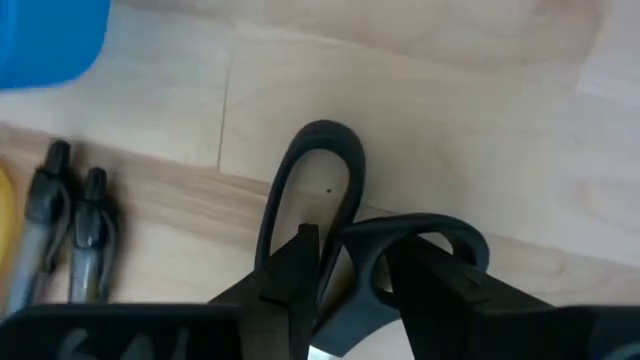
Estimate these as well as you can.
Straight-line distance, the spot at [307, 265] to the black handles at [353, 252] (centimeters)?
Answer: 2.1 centimeters
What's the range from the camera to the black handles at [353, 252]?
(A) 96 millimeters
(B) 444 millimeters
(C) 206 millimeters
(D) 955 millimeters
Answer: (A)
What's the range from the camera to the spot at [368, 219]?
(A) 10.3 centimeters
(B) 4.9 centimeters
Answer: (A)
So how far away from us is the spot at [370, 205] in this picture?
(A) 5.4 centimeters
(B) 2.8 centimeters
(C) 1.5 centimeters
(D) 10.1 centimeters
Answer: (D)
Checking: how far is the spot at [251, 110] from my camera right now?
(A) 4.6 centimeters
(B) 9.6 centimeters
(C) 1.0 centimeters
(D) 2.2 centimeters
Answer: (B)
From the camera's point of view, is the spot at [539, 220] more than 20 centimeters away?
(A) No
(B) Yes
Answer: (A)
